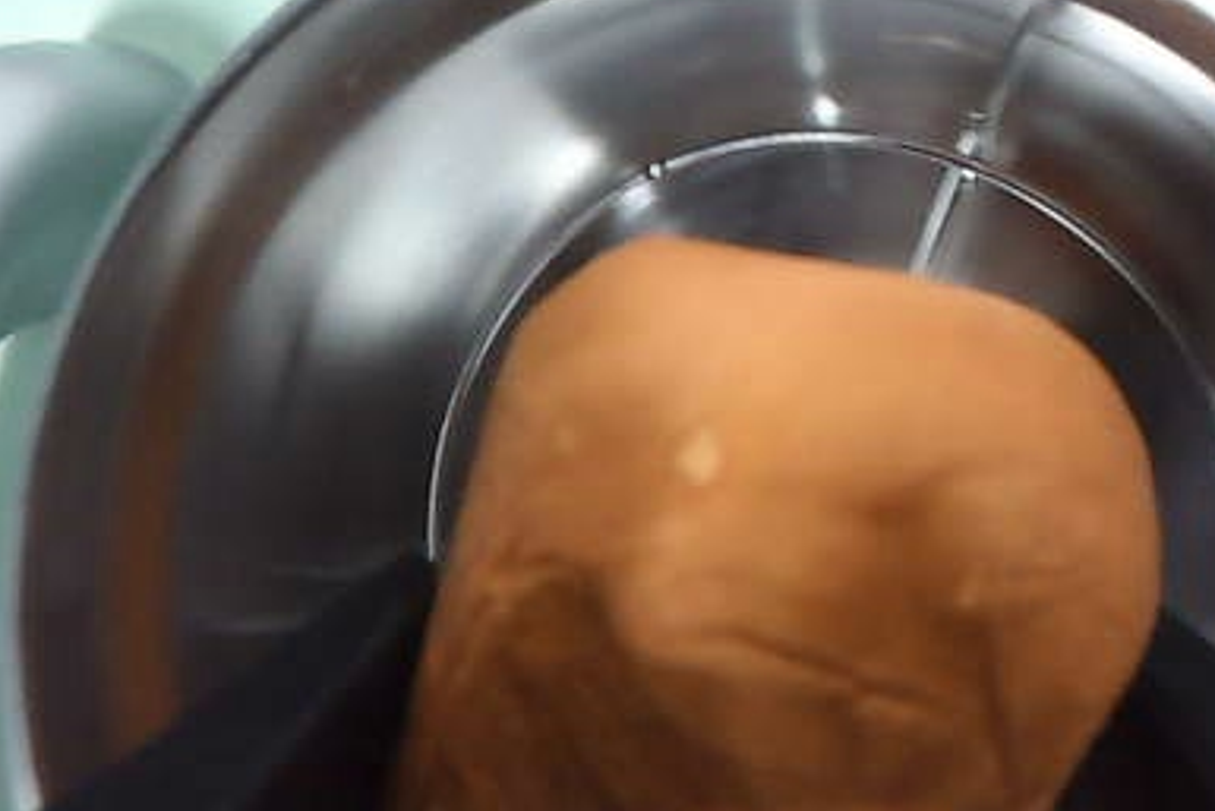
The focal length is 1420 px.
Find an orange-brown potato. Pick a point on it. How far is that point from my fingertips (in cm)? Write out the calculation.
Where the fingertips would meet: at (737, 596), depth: about 12.3 cm
Orange-brown potato: at (796, 613), depth: about 8.4 cm
Forward = object depth - fingertip depth = 8.4 - 12.3 = -3.9 cm
Right of the fingertips: about 0.3 cm
Down from the fingertips: about -0.8 cm
Distance = sqrt(forward^2 + right^2 + down^2) = sqrt((-3.9)^2 + 0.3^2 + (-0.8)^2) = 4.0 cm
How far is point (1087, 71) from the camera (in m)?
0.14
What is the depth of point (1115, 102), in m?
0.14
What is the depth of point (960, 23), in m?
0.14
